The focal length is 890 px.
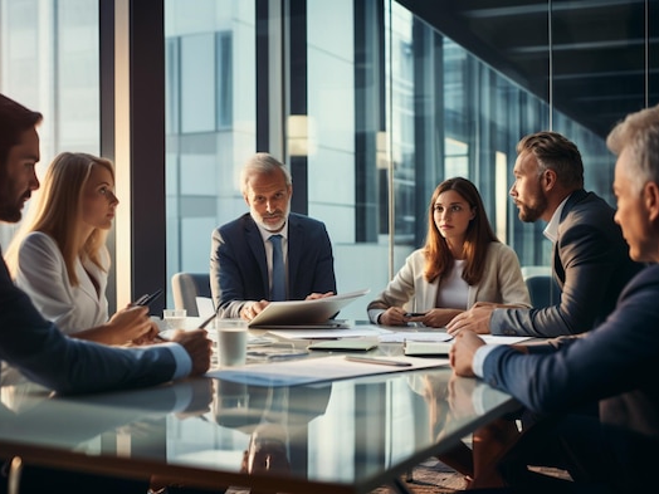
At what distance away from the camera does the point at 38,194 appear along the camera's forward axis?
2.62 metres

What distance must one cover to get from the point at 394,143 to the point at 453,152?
1.35ft

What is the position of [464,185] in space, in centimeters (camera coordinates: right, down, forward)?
(60, -27, 394)

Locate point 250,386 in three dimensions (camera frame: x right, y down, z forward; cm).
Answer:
(-16, 29, 183)

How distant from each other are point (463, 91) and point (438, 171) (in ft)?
1.82

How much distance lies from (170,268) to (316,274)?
1.72 m

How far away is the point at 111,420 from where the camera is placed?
146cm

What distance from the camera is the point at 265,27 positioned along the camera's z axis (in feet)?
20.5

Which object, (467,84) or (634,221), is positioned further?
(467,84)

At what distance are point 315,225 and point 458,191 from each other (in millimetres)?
666

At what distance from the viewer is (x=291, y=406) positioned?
1619 millimetres

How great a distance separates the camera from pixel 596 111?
540 cm

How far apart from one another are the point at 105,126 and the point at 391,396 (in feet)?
11.2

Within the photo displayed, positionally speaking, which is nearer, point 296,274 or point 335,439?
point 335,439

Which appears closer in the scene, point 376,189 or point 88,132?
point 88,132

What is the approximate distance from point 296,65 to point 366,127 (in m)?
0.69

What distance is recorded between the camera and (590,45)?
17.9 feet

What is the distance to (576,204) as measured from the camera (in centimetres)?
287

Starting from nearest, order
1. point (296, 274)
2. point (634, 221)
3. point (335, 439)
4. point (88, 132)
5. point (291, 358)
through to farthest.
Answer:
point (335, 439), point (634, 221), point (291, 358), point (296, 274), point (88, 132)

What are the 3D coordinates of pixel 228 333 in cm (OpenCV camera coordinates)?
(-24, 21, 212)

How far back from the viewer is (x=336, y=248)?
6258 mm

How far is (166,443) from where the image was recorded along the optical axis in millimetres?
1326

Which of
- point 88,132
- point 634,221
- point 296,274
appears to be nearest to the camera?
point 634,221
